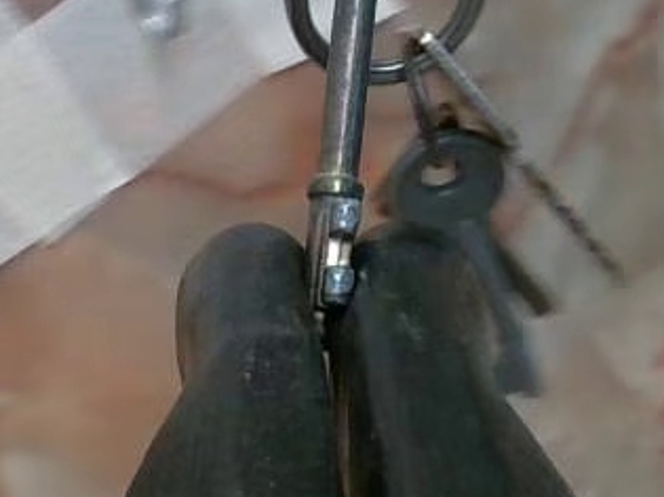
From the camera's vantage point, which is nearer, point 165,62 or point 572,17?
point 165,62

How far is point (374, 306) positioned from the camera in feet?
0.270

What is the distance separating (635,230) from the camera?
260 millimetres

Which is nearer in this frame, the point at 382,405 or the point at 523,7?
the point at 382,405

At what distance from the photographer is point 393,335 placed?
0.076m

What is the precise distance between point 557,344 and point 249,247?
6.84 inches

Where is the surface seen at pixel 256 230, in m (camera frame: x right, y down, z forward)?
(-0.009, -0.002, 0.101)

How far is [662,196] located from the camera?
264mm

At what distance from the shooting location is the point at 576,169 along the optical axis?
23.8 cm

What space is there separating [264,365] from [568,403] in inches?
8.15

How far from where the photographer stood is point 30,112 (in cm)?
15.5

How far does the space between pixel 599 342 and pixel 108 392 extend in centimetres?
15.2

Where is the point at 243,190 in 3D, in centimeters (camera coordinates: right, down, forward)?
(-1.9, -1.2, 18.5)

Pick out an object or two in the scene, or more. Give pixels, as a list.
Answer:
- keys (391, 47)

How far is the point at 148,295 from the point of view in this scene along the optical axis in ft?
0.583

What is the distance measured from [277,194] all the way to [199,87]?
3.1cm

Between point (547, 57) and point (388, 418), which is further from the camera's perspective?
point (547, 57)

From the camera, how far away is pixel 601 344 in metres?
0.262
